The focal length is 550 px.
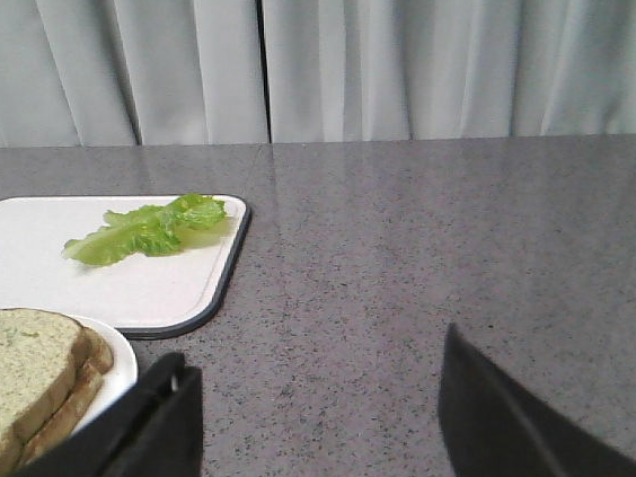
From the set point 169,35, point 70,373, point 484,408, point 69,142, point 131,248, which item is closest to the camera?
point 484,408

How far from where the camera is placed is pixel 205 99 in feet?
2.579

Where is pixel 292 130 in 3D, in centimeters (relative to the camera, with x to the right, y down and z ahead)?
(-3.7, -15.7, 80.5)

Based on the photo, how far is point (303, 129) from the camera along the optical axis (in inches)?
31.69

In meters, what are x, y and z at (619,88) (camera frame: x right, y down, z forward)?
(0.409, -0.203, 0.767)

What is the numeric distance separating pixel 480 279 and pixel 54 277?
384 millimetres

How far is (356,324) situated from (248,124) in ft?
1.467

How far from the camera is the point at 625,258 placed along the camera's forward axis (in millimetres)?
512

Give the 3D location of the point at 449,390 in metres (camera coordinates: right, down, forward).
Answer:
(0.026, 0.030, 0.112)

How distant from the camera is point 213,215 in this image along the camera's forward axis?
55.9cm

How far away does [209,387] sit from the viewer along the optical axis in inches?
15.33

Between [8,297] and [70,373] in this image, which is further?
[8,297]

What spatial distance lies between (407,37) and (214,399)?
0.550 metres

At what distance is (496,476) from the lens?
9.0 cm

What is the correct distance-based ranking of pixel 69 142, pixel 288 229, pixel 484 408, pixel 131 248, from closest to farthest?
pixel 484 408
pixel 131 248
pixel 288 229
pixel 69 142

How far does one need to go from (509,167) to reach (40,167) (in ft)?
2.042

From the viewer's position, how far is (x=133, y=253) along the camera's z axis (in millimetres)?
541

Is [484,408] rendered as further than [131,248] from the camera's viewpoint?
No

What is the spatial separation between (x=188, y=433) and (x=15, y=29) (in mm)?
803

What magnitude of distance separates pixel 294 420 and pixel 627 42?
2.210 ft

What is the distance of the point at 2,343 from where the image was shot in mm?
372

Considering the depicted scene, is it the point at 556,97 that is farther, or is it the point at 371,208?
the point at 556,97

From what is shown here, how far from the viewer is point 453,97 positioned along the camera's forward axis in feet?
2.539
